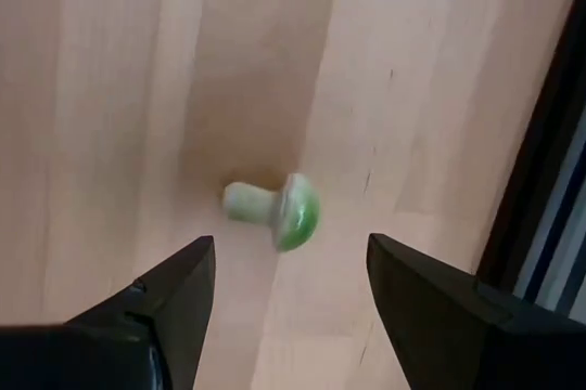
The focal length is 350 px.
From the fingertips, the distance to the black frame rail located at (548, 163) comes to 12.5 centimeters.
